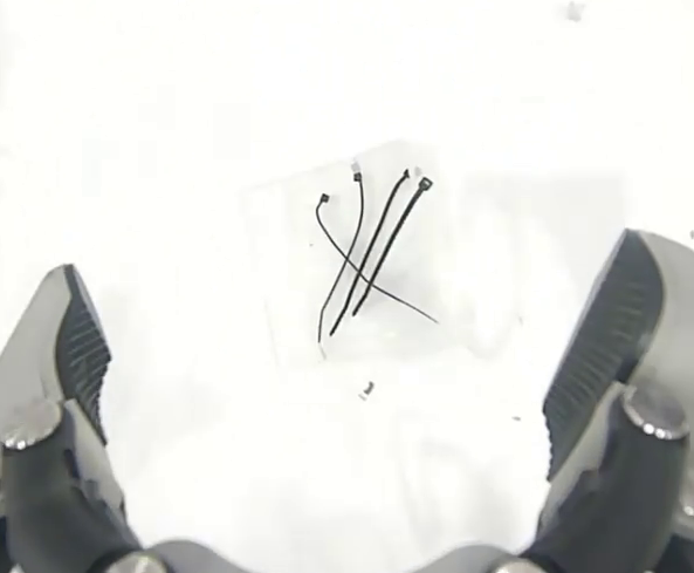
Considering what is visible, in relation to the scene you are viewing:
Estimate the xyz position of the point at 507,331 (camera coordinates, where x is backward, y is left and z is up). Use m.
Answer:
(-0.250, -0.075, -0.019)

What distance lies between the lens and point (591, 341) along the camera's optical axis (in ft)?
0.31

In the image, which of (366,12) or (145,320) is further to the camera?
(145,320)

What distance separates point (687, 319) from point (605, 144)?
0.16 meters

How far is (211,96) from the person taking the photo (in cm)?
30.3

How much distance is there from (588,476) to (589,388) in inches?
0.72

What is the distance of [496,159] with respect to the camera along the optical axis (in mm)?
240

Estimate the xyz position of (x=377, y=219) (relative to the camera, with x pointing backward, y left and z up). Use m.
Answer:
(-0.269, -0.015, 0.036)

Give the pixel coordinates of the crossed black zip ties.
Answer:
(359,280)

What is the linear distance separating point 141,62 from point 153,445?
0.844ft

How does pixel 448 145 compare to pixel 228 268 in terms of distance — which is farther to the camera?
pixel 228 268

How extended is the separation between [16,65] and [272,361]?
305 mm

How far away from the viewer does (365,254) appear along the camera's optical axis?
0.889 ft

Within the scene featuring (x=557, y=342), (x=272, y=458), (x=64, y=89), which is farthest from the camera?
(x=64, y=89)

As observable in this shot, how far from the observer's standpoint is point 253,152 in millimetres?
296

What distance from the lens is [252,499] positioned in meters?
0.33

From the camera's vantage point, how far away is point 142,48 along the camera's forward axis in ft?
1.06

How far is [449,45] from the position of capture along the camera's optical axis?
24.0 cm
